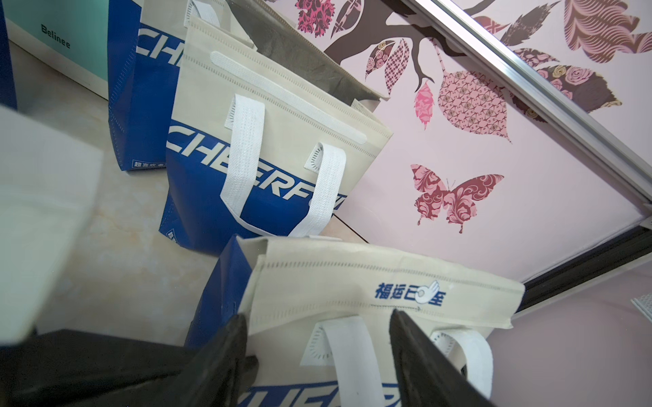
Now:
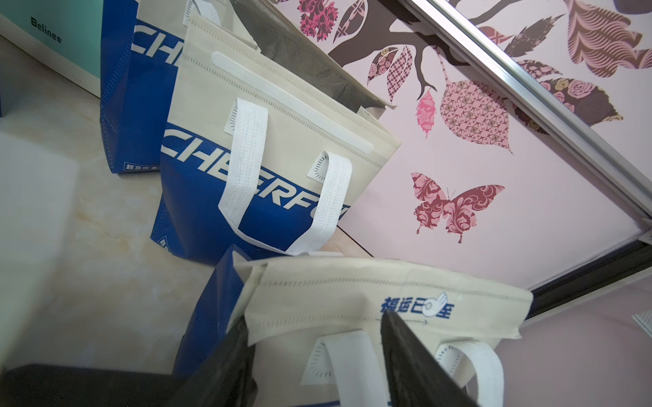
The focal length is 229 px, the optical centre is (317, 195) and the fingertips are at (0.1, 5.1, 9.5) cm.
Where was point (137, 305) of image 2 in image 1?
[148, 293]
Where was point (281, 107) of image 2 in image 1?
[277, 102]
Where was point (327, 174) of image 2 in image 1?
[322, 164]
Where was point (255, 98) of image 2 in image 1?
[252, 94]
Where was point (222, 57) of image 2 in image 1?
[220, 56]
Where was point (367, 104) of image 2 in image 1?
[362, 97]
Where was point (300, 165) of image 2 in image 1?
[297, 157]
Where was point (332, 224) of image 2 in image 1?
[328, 212]
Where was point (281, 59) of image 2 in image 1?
[277, 56]
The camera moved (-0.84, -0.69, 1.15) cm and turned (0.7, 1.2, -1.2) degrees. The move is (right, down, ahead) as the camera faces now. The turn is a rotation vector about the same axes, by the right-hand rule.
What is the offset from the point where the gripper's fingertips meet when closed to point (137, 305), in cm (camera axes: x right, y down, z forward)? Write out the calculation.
In image 1: (148, 293)
Lens distortion: small, but non-square pixels can throw off triangulation
Depth by eye ≈ 24.8 cm
Right of the camera ≈ -19.6 cm
Down from the camera ≈ 11.1 cm
Offset = (right, down, depth) - fingertips = (-19.6, 11.1, 24.8) - (0.1, 5.1, 9.5) = (-19.7, 6.0, 15.3) cm
Between the fingers? no
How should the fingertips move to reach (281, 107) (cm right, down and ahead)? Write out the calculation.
In image 1: (277, 102)
Lens distortion: small
With the camera's turn undone = (277, 102) rotated by (-0.7, -1.2, 1.2) degrees = (274, 104)
Shift in x = 274 - 281 = -7 px, too small to triangulate
Depth by eye ≈ 20.8 cm
Right of the camera ≈ -3.3 cm
Down from the camera ≈ -7.5 cm
Offset = (right, down, depth) - fingertips = (-3.3, -7.5, 20.8) - (0.1, 5.1, 9.5) = (-3.4, -12.6, 11.3) cm
Between the fingers? no
